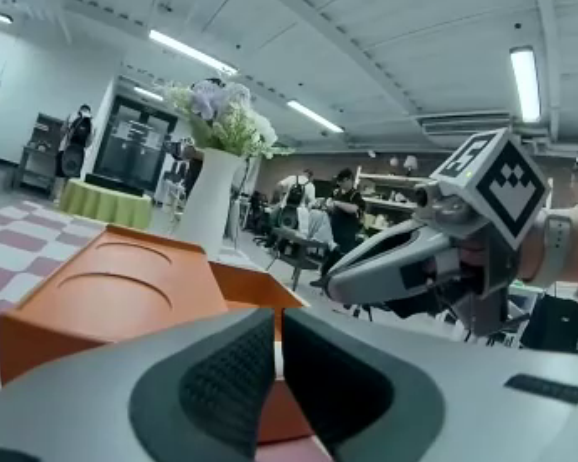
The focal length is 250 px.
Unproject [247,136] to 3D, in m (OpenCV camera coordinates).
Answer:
(-0.080, -0.181, 0.457)

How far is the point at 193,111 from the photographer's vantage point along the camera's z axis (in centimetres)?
39.2

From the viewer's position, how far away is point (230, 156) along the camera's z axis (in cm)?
46.2

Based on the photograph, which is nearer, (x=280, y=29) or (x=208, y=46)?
(x=280, y=29)

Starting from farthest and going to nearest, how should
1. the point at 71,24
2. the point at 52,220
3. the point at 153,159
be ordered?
the point at 153,159 → the point at 71,24 → the point at 52,220

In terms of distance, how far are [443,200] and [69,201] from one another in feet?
6.020

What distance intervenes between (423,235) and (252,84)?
430.5 cm

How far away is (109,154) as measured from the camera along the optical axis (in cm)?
399.9

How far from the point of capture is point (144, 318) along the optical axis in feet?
0.496

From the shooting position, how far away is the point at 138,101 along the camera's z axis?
13.045 feet

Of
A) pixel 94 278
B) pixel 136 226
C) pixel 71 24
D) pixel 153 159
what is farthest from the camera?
pixel 153 159

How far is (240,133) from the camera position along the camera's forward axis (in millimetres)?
446

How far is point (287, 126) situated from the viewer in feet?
14.092

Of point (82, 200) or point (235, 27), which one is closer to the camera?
point (82, 200)

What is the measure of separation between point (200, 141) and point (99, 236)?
0.280 m

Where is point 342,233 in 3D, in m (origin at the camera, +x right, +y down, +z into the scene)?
(0.620, 0.036, 2.929)

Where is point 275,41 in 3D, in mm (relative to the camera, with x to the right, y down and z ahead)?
(-144, -2330, 2569)

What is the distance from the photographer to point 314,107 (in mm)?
4095

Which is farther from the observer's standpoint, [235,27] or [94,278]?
[235,27]

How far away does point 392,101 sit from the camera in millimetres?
3033

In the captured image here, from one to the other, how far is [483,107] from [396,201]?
198.5cm

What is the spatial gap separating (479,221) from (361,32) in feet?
9.607

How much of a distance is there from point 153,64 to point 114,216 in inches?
154.34
